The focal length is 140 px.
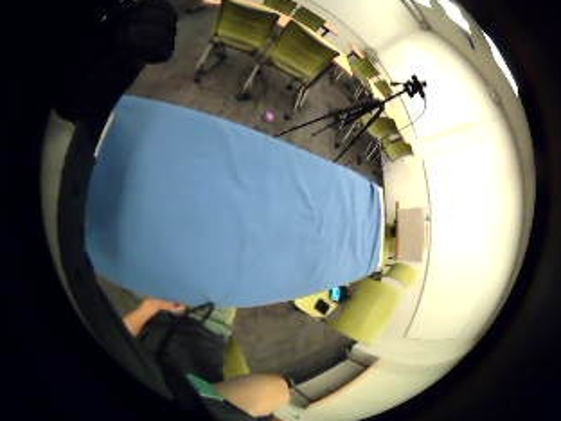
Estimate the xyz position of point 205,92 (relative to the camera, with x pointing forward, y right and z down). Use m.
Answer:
(0.904, -0.737, -1.118)

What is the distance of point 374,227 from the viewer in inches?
24.56

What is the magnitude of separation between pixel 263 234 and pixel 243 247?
61mm

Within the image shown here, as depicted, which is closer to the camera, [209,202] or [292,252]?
[209,202]

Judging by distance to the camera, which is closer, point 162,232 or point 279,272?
point 162,232

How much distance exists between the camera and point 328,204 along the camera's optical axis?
1.532 ft

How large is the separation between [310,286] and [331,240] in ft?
0.590

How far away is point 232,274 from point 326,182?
41.4 centimetres

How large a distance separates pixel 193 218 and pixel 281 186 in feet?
0.796

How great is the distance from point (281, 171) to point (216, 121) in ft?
0.753

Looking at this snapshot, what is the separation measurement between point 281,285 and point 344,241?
11.66 inches

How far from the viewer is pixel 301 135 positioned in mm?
1468

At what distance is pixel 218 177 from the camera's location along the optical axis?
11.66 inches

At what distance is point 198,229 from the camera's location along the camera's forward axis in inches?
10.60

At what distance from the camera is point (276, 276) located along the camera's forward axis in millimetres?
363

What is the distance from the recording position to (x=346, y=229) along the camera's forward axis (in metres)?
0.509

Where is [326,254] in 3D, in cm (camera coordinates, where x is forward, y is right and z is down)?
(45.4, 16.0, 15.7)

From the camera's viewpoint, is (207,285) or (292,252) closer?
(207,285)

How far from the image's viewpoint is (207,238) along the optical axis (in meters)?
0.277

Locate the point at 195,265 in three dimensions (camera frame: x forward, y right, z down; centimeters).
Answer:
(25.8, -18.7, 12.3)

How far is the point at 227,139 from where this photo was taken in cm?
30.9
